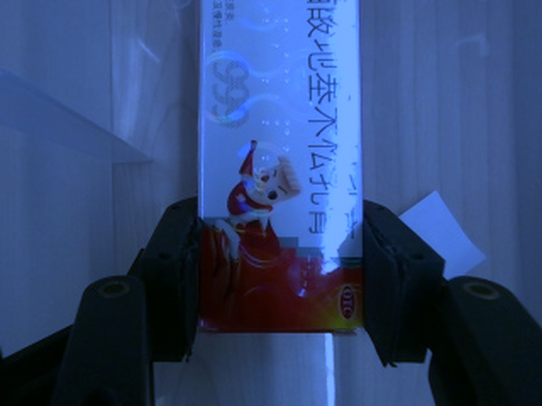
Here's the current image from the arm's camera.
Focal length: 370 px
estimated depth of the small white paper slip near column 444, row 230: 0.15 m.
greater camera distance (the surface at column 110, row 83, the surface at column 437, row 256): The surface at column 110, row 83.
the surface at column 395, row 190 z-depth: 0.15 m.
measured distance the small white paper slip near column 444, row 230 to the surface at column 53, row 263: 0.15 m.
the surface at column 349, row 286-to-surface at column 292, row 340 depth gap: 0.05 m.
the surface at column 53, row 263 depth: 0.14 m.
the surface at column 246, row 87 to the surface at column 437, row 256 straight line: 0.06 m.
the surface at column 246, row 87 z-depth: 0.09 m.
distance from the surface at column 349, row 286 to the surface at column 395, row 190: 0.07 m.
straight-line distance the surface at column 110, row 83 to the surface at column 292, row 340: 0.12 m.
